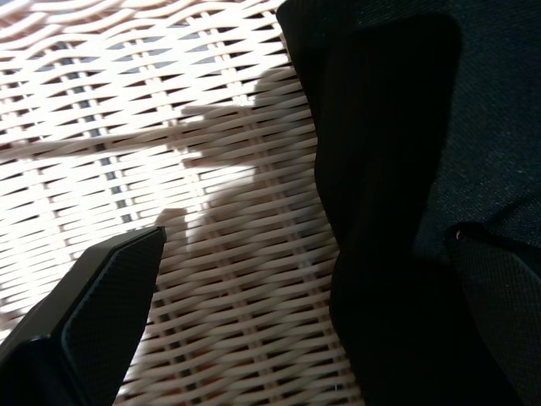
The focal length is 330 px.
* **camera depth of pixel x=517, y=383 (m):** 0.08
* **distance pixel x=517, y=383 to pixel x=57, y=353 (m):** 0.10
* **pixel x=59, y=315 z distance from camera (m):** 0.06
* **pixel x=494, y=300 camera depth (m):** 0.08
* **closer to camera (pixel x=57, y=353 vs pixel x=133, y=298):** pixel x=57, y=353
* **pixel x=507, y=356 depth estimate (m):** 0.08
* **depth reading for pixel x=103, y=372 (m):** 0.07
